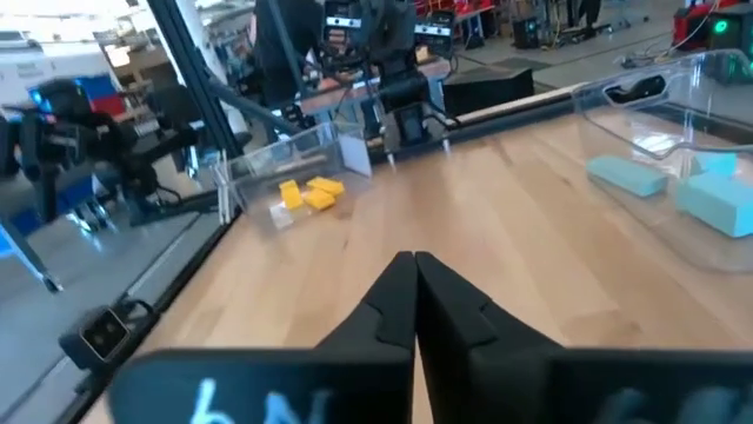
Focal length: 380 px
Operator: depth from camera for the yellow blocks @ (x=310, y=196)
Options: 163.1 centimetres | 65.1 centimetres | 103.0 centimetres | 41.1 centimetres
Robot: 65.1 centimetres
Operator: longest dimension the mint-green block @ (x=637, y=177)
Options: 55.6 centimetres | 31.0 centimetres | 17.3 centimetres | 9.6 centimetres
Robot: 9.6 centimetres
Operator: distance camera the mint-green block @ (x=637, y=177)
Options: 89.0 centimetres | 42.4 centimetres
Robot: 42.4 centimetres
